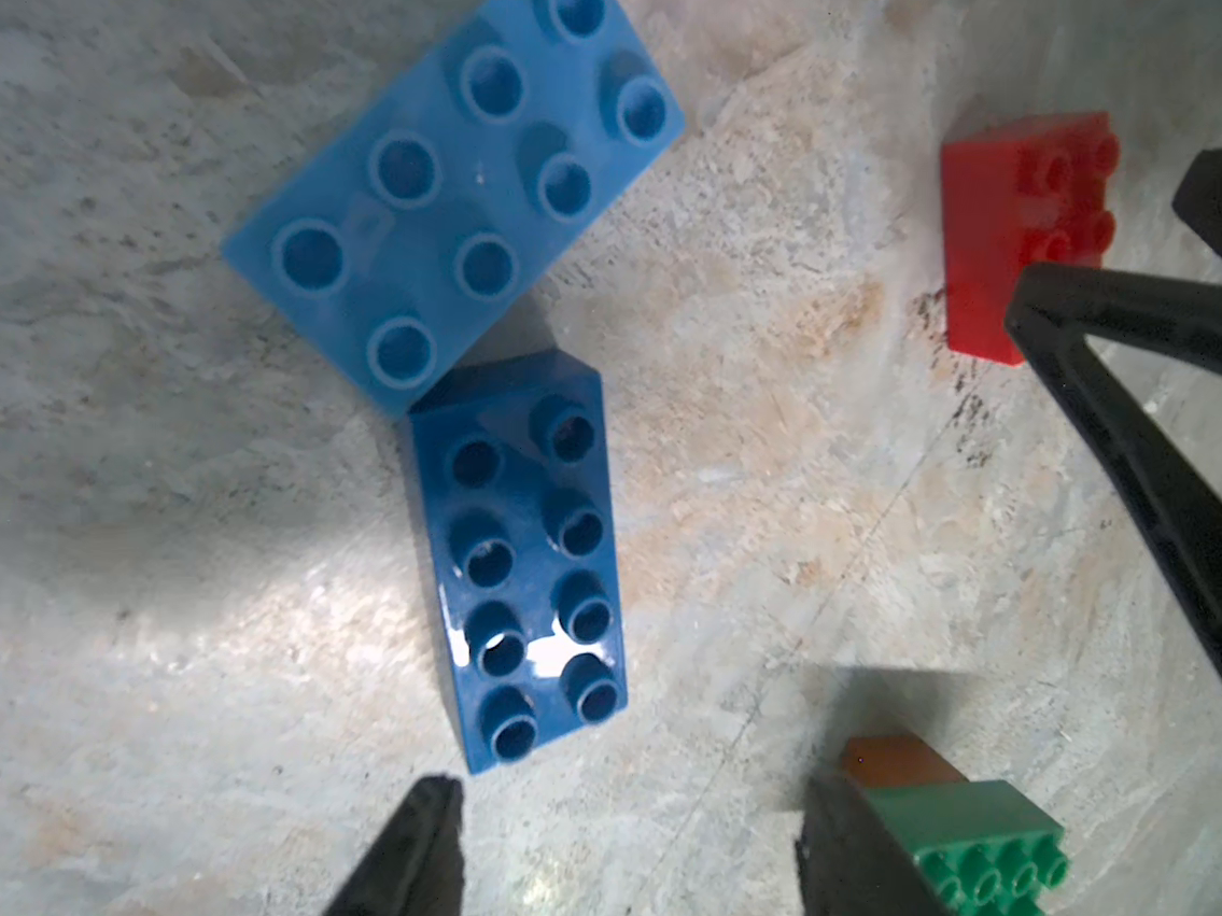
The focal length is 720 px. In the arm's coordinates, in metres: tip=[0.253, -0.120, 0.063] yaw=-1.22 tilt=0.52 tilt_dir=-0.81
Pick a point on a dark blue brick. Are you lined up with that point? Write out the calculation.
Dark blue brick: pixel (521, 558)
Spot straight below the gripper: (536, 652)
Error right in the picture: about -0.001 m
Error up in the picture: about 0.016 m
Picture right, in the arm's axes = (cos(yaw), sin(yaw)) = (cos(-1.22), sin(-1.22)) = (0.344, -0.939)
Picture up, in the arm's axes = (-sin(yaw), cos(yaw)) = (0.939, 0.344)
Move = error right * picture right + error up * picture up = -0.001 * (0.344, -0.939) + 0.016 * (0.939, 0.344) = (0.015, 0.006) m
New position = tip + move = (0.253, -0.120) + (0.015, 0.006) = (0.268, -0.114) m
Length of the move = sqrt(0.015^2 + 0.006^2) = 0.016 m
Lined up (within 0.02 m)? 0.016 < 0.02, so yes
